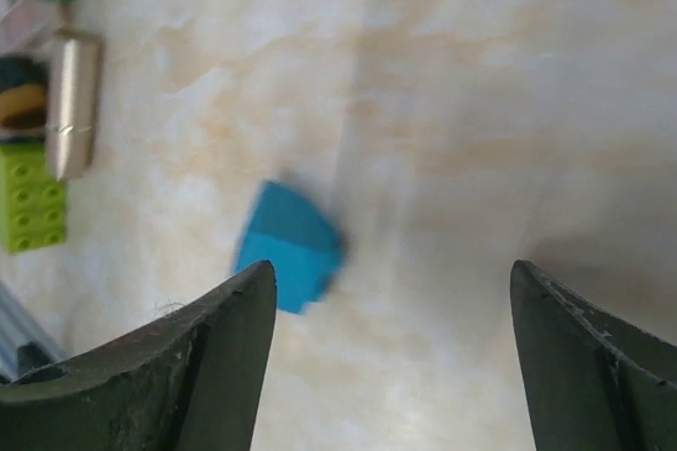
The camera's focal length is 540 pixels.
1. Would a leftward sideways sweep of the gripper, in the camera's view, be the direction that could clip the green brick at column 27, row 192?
Yes.
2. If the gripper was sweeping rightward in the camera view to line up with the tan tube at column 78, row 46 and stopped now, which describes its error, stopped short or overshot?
Overshot.
